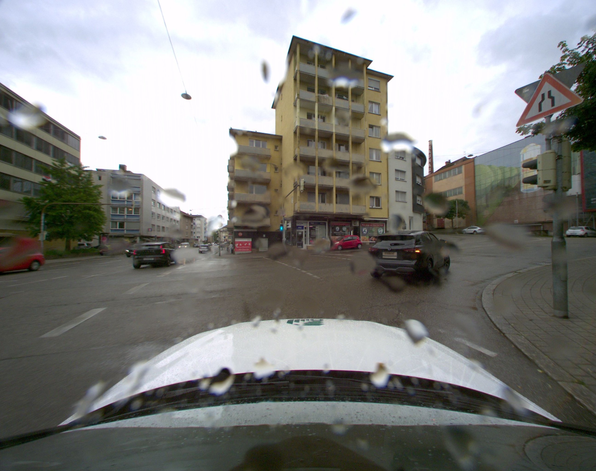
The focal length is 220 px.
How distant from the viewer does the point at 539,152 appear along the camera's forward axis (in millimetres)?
3728

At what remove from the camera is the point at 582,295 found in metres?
4.60

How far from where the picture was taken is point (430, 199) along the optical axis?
65441 millimetres

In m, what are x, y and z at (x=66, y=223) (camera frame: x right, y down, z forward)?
(-29.41, -1.34, 27.88)

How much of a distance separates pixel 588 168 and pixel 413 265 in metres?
40.6

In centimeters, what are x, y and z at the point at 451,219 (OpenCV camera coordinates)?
(3901, -378, 5808)

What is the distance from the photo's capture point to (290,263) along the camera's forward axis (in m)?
12.7

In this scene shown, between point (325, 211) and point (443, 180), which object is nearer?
point (325, 211)

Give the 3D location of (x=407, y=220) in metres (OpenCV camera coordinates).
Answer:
(14.17, -1.83, 29.94)

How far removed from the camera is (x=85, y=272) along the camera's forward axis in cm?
1220

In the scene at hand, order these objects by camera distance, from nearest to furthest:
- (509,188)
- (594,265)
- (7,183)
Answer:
(594,265), (7,183), (509,188)

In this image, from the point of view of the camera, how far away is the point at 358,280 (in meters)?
7.22

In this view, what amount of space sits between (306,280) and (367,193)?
72.0ft

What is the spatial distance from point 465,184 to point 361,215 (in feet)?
143

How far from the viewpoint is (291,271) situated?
31.7ft

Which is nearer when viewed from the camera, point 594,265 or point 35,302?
point 35,302

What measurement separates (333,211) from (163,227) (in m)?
52.7

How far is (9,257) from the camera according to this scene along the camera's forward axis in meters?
12.1

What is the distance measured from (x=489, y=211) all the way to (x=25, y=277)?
66.6 m

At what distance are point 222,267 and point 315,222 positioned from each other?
14825 millimetres

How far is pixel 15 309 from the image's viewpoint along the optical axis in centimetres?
503

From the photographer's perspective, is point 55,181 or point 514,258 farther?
point 55,181

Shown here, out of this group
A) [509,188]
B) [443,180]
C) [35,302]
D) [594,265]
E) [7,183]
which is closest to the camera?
[35,302]
